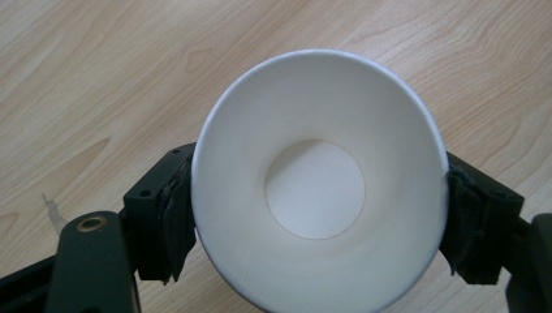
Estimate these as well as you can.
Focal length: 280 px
<question>how far away is the cup at pixel 319,189 from the camera in this shot
(in mm) Reply in plain English.</question>
<answer>Approximately 144 millimetres.</answer>
<question>Checking: how far is the surface at 211,148 from my camera right now (mm)? Reply in plain English.</question>
<answer>That's 86 millimetres.</answer>
<question>Depth reading at the surface at 298,200 (mm)? Reply in plain English.</question>
<answer>145 millimetres.</answer>
<question>What's the distance to the surface at 425,136 from the camera position (mm)? Reply in plain English.</question>
<answer>The surface at 425,136 sits about 83 millimetres away.</answer>
<question>Give the depth of the surface at 518,141 relative to the camera. (in mm) Reply in plain English.</question>
<answer>149 millimetres from the camera.</answer>
<question>Is the surface at 150,214 less than 160 millimetres out from the lens?</question>
<answer>Yes</answer>
<question>distance from camera to the surface at 184,140 (mm)? Reply in plain English.</question>
<answer>It's 168 millimetres away.</answer>
